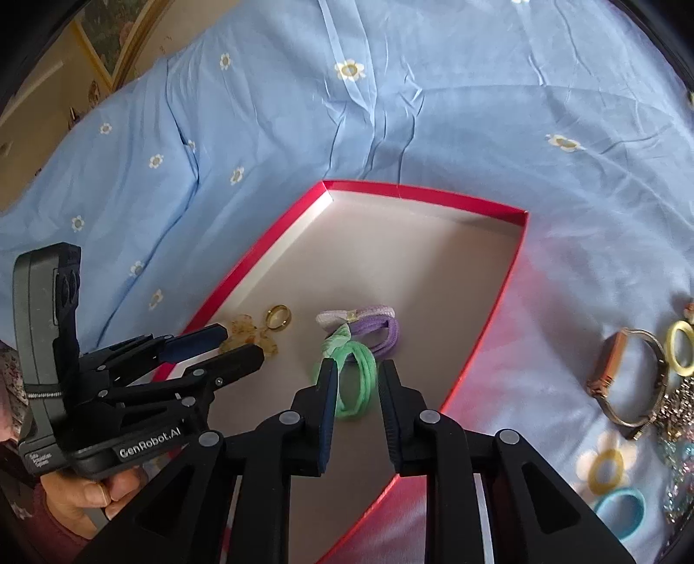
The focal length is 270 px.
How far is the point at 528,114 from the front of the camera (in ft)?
0.73

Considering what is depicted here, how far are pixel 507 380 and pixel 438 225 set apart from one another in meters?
0.13

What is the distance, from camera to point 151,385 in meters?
0.10

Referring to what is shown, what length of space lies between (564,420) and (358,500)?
0.12 m

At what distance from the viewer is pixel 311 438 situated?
73 mm

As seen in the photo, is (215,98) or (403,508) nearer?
(403,508)

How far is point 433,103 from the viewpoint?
0.29 m

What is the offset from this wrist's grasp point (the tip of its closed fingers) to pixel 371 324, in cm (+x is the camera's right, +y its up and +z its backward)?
(1.0, 2.0, -2.9)

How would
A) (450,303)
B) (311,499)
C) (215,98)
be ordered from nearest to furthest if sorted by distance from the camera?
(311,499) → (450,303) → (215,98)

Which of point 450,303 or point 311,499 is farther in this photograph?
point 450,303

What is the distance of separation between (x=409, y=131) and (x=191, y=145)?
639 mm

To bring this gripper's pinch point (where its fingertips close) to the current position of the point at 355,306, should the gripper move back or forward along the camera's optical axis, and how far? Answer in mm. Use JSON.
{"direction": "forward", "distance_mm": 62}

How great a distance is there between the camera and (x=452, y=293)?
6.56 inches

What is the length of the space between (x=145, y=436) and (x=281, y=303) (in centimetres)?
15.9

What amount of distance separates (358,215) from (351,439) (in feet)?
0.64

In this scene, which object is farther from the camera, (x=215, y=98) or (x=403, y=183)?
(x=215, y=98)

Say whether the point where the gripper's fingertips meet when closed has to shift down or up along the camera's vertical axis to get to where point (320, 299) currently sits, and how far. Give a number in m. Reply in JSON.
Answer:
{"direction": "up", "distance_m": 0.036}

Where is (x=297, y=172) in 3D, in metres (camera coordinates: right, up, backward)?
(-0.092, 0.208, -0.403)

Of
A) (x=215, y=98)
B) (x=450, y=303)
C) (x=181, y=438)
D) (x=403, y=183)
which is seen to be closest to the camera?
(x=181, y=438)

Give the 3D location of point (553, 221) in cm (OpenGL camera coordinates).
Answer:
(15.2, 5.8, -15.5)

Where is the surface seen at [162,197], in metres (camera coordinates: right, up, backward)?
(-0.521, 0.276, -0.556)

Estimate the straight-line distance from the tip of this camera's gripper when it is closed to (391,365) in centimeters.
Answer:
2.3

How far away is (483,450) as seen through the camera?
64 mm

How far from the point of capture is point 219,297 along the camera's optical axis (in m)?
0.23

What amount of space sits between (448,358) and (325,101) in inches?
17.03

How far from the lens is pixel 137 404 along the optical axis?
0.10 m

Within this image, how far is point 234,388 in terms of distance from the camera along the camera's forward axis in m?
0.19
